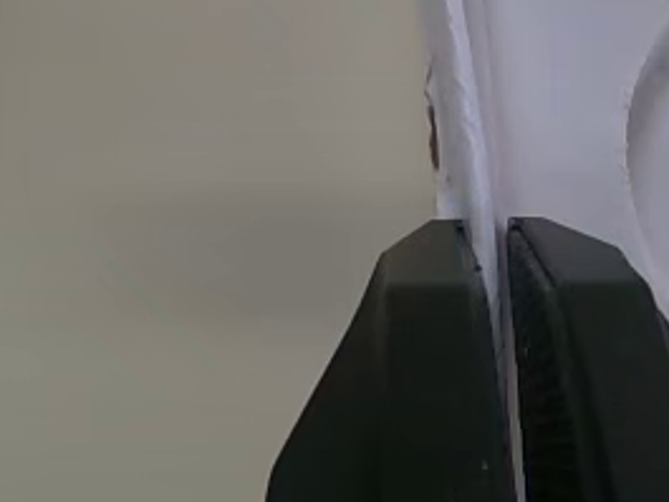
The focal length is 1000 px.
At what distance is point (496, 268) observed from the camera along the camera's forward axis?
8.9 cm

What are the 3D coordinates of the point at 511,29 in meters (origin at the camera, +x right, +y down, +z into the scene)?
(0.020, -0.025, 0.111)

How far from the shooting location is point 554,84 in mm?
109

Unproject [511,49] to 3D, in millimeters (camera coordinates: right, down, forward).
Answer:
(20, -23, 110)

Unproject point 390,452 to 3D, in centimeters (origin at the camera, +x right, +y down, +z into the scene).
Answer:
(0.4, 1.3, 6.4)

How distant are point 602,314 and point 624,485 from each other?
0.050 feet

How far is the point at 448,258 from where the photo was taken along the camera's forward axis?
0.084 m

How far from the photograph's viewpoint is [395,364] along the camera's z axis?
0.231 feet

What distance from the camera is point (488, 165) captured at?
0.105 meters

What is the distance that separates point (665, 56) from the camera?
0.376 ft

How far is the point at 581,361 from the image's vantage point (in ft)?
0.226

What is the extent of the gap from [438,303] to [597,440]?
0.057 feet

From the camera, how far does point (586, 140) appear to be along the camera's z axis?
108mm

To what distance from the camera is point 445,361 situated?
0.071 m
